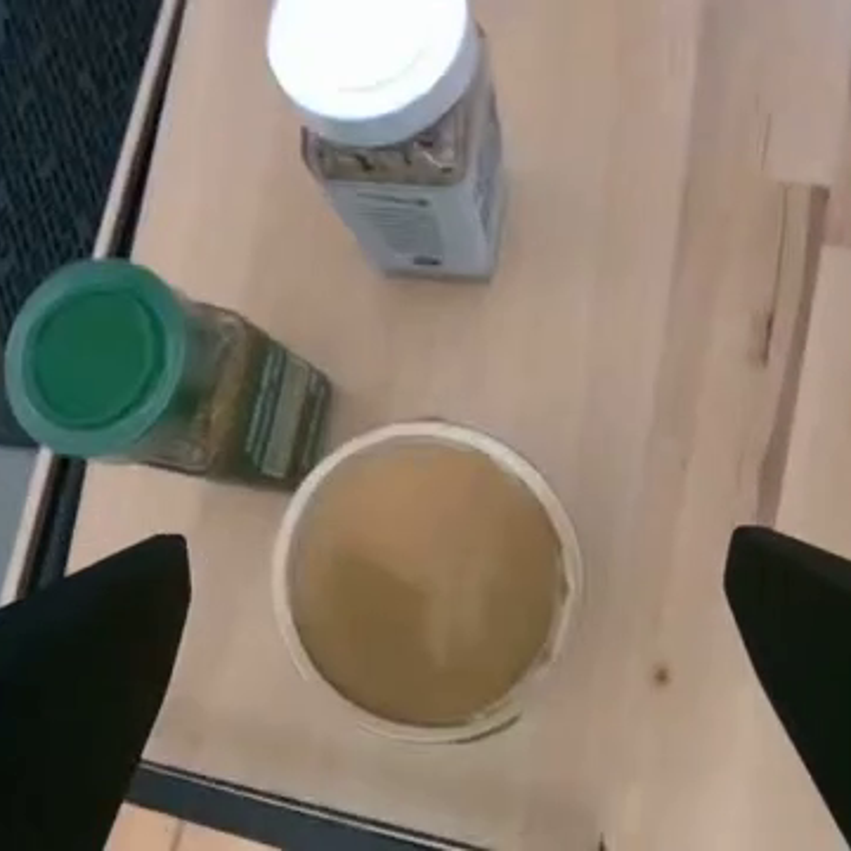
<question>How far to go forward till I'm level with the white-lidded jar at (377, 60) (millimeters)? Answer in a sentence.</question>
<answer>Only counting the approach direction, the white-lidded jar at (377, 60) is forward of the fingertip plane by 83 millimeters.</answer>
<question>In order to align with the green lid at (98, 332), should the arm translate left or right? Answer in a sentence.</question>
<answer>Measured against the claw, the green lid at (98, 332) lies left.</answer>
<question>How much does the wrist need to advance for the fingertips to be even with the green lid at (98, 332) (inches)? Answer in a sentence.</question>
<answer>To be level with the green lid at (98, 332), the gripper must still advance 2.6 inches.</answer>
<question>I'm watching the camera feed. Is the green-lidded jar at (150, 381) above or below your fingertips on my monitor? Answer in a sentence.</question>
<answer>In the photo, the green-lidded jar at (150, 381) is above the fingertips.</answer>
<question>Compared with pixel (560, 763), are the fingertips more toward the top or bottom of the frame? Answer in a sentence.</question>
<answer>The fingertips are nearer the top of the frame than pixel (560, 763).</answer>
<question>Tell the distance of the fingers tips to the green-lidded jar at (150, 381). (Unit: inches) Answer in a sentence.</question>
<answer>The gap from the gripper tips to the green-lidded jar at (150, 381) is around 3.5 inches.</answer>
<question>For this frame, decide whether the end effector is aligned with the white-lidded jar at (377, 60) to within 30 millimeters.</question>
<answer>nope</answer>
